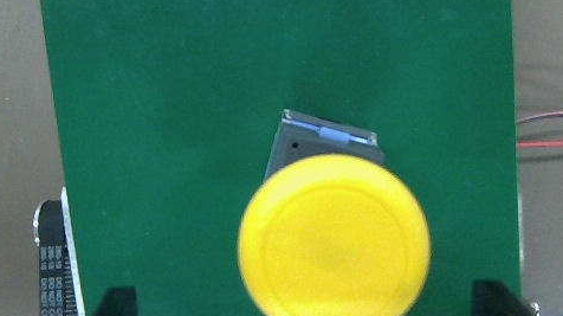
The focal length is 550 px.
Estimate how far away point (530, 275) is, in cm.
25.7
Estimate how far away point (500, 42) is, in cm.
17.0
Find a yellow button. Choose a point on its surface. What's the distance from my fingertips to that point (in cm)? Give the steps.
Where the fingertips would meet: pixel (302, 298), depth ≈ 16.0 cm
Yellow button: pixel (335, 250), depth ≈ 13.2 cm
Forward = object depth - fingertip depth = 13.2 - 16.0 = -2.8 cm
Right of the fingertips ≈ 0.6 cm
Down from the fingertips ≈ -2.2 cm
Straight-line distance = √(forward² + right² + down²) = √((-2.8)² + 0.6² + (-2.2)²) = 3.6 cm
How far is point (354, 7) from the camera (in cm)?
17.2
